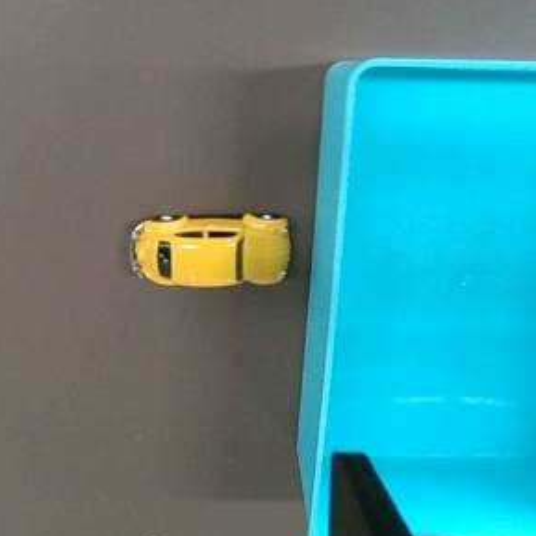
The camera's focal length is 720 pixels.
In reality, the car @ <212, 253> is 4.8 cm wide.
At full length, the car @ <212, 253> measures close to 11.0 cm.
